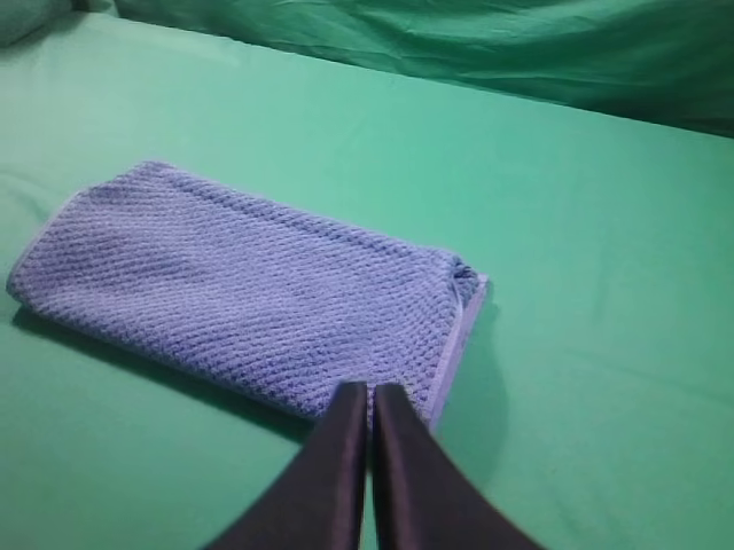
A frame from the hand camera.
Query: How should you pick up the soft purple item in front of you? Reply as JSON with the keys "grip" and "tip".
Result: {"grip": "pinch a folded edge between the fingers", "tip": "lift slowly so it doesn't unfold"}
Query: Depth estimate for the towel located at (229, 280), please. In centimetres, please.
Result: 50.9cm from the camera.
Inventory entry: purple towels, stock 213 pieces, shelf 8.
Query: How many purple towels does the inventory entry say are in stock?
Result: The entry says there are 213 pieces in stock.
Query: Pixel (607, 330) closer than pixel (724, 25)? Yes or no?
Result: Yes.
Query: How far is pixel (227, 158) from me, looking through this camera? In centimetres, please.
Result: Estimated at 66.6cm.
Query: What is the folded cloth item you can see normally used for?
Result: It is normally used for drying or wiping things.
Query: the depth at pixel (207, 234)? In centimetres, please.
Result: Depth: 54.6cm.
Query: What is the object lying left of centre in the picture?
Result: A folded purple towel
